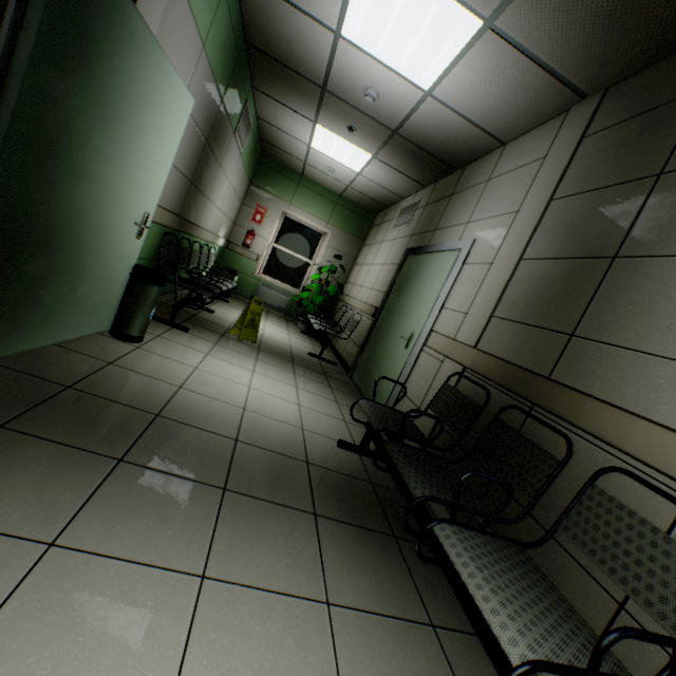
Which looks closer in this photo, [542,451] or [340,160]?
[542,451]

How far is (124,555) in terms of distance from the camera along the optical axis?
1175mm

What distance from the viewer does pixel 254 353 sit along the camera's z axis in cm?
430

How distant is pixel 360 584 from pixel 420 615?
291mm

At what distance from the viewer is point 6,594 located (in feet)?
3.06

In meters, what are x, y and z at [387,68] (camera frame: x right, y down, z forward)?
(0.48, -2.62, 3.28)

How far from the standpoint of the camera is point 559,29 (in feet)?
7.27

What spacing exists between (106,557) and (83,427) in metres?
0.79

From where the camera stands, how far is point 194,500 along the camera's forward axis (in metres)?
1.55

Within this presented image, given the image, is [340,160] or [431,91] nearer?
[431,91]

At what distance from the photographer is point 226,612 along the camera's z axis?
1.14 metres

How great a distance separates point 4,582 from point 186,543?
1.70 feet

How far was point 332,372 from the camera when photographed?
5.18 meters

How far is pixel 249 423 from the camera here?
2.49 meters

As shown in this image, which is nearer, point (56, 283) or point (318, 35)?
point (56, 283)

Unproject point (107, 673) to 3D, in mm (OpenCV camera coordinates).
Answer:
(-593, 862, 869)

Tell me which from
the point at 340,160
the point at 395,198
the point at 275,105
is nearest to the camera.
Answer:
the point at 275,105

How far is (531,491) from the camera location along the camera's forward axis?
1.66 m

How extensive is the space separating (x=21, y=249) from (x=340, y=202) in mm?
7292

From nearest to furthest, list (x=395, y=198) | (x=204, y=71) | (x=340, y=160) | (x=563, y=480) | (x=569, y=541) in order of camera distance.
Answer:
(x=569, y=541), (x=563, y=480), (x=204, y=71), (x=340, y=160), (x=395, y=198)

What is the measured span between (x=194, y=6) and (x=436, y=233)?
3216 mm

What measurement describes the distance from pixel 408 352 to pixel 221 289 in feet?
9.80

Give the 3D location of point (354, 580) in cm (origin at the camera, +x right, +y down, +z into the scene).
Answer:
(7, 108, 151)
